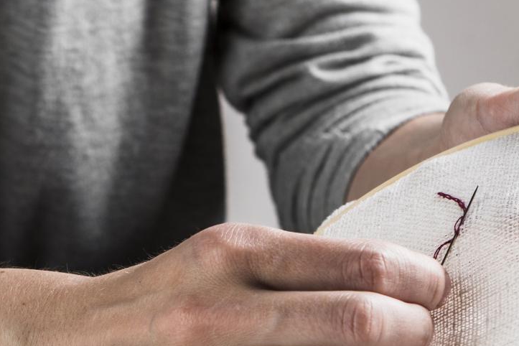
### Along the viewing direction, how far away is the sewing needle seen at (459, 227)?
The depth is 0.477 meters.

